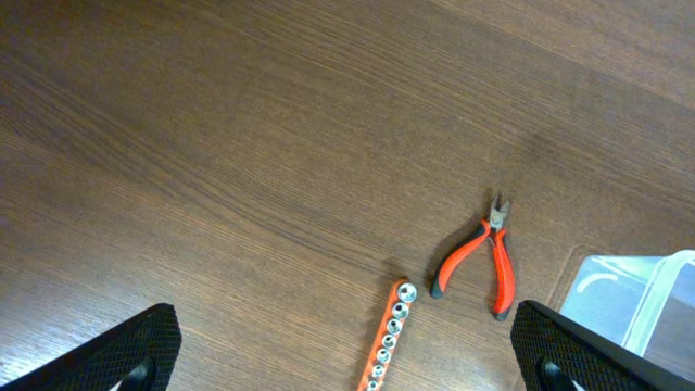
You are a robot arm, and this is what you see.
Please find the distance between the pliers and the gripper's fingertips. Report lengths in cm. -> 26.0
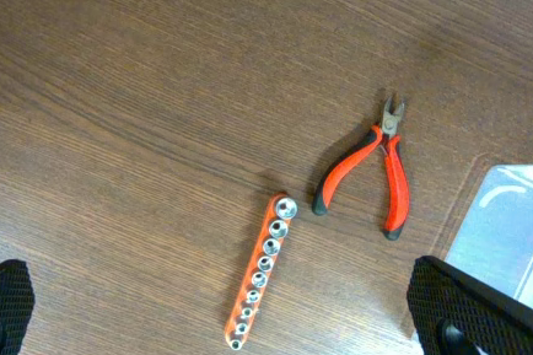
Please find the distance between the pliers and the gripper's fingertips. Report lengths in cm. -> 25.5
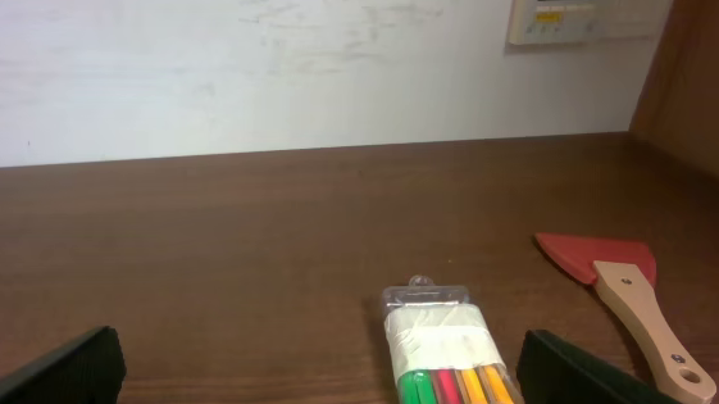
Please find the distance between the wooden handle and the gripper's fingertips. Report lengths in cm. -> 34.0
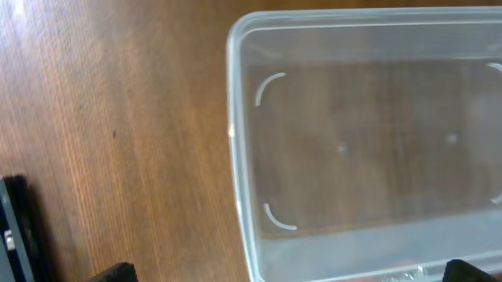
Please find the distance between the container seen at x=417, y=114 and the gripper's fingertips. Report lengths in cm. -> 27.3
